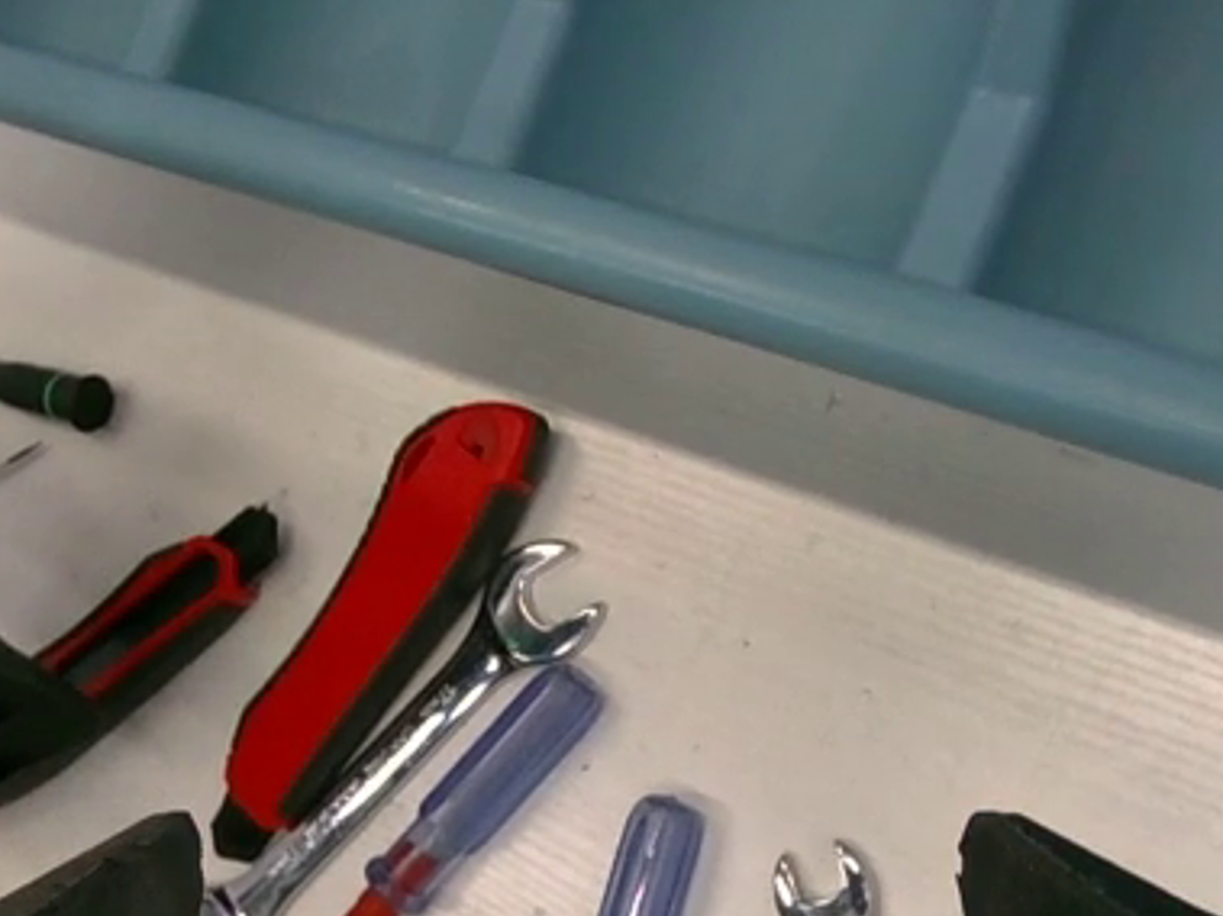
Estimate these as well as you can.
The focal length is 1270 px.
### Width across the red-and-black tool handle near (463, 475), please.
roughly 3.2 cm

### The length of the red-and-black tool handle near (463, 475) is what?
roughly 15.6 cm

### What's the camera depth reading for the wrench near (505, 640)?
roughly 35.3 cm

